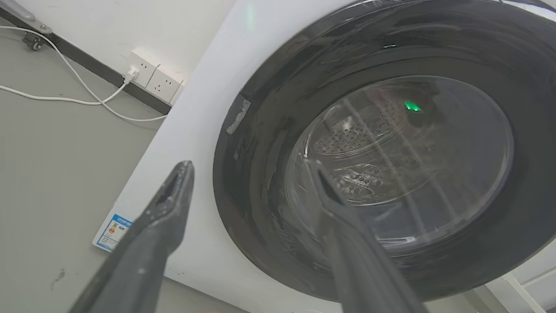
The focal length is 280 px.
Quick one: depth of point (x=541, y=113)? Roughly is fine. Tell me briefly. That's 33 centimeters.
What depth does the camera see point (x=517, y=135) at? Roughly is fine. Tell me briefly. About 35 centimeters.
What's the depth to point (x=467, y=28)? Roughly is fine. Tell me briefly. The depth is 28 centimeters.
is point (x=231, y=54) behind point (x=58, y=50) depth-wise no
How far off is point (x=541, y=113) from point (x=231, y=54)? Roughly is fine. Tell me briefly. Just about 37 centimeters.
Compute the norm of the vector from point (x=57, y=0) to point (x=58, y=50). Roughly is fine. Tell me briefly. About 17 centimeters apart.
What depth does the camera see point (x=510, y=51) at? Roughly is fine. Tell me briefly. About 29 centimeters from the camera.
How far into the scene is point (x=57, y=0), counting from the camera? Roughly is fine. Tell me briefly. 82 centimeters.
